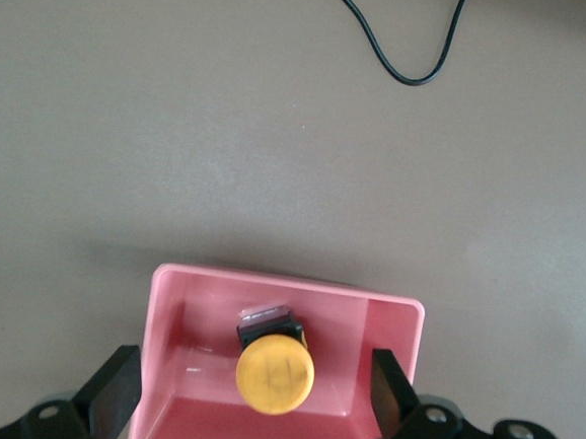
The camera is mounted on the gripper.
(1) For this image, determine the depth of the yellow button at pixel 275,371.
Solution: 193 mm
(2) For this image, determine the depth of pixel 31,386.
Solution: 256 mm
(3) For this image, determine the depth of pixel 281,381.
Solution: 194 mm
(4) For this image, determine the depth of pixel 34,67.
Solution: 255 mm
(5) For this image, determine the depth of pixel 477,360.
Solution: 292 mm
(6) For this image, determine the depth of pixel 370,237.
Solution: 283 mm
